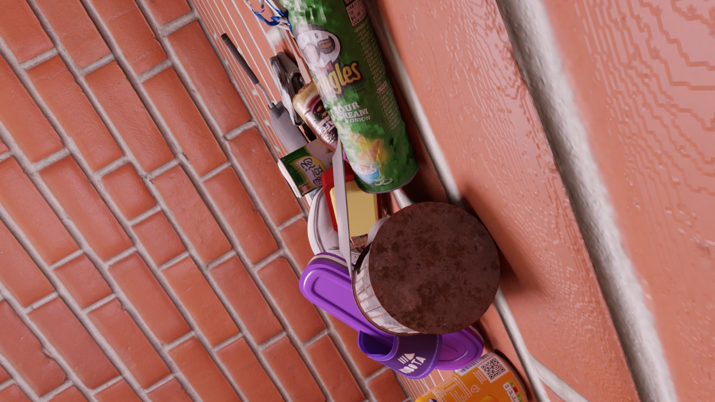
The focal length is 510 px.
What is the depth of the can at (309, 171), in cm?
77.9
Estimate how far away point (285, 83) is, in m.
0.889
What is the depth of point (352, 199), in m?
0.769
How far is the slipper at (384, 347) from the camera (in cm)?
69.0
